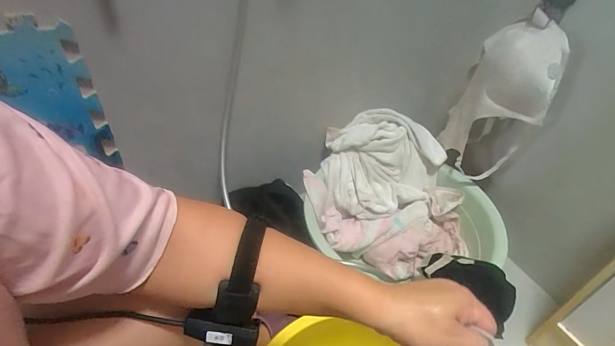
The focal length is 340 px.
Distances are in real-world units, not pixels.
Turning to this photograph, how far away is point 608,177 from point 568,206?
101mm

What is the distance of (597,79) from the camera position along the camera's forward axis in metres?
0.688

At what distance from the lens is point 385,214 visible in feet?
2.899

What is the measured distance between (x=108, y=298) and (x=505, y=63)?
804mm

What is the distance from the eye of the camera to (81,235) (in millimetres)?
228

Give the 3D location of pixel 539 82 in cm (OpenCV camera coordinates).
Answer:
(45.1, -17.6, 66.4)

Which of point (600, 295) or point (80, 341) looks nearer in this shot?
point (80, 341)

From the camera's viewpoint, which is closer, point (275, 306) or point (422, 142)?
point (275, 306)

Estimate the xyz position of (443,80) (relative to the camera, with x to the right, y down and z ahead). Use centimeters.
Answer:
(39.8, -27.2, 100.3)

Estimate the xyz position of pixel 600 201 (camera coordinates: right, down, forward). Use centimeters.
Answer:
(62.0, 6.1, 72.4)

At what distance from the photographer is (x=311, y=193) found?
82.7 cm

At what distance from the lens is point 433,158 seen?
3.066 feet

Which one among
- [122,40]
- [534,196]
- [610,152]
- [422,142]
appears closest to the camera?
[122,40]

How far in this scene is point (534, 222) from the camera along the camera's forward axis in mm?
828

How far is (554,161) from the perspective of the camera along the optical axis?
77.3cm

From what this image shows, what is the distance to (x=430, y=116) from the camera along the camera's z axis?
1169 mm

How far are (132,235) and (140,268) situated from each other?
3.1 centimetres

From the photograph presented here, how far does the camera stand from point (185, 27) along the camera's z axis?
29.73 inches

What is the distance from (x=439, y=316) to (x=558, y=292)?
753 mm

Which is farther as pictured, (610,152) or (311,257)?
(610,152)

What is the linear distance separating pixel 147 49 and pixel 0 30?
196 mm

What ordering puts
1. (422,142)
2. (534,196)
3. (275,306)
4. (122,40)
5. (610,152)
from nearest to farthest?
(275,306)
(122,40)
(610,152)
(534,196)
(422,142)

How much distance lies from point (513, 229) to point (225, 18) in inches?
32.64
